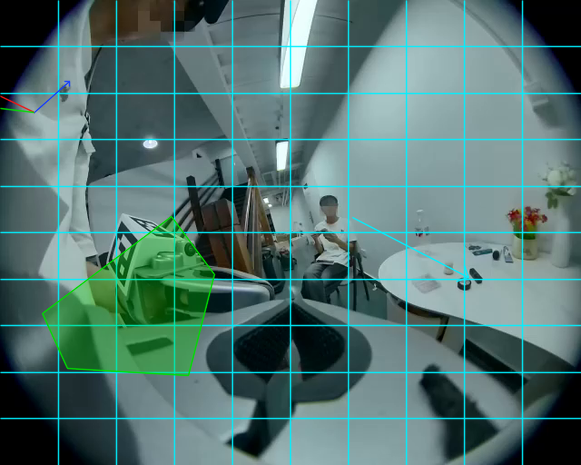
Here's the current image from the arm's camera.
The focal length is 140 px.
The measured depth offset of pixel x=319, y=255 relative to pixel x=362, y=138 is 1.5 feet.
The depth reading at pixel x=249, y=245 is 4.1 feet.
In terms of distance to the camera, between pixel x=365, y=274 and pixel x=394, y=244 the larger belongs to pixel x=365, y=274.
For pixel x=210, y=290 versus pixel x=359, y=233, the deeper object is pixel x=359, y=233.
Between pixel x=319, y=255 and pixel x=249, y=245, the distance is 2.6 feet.
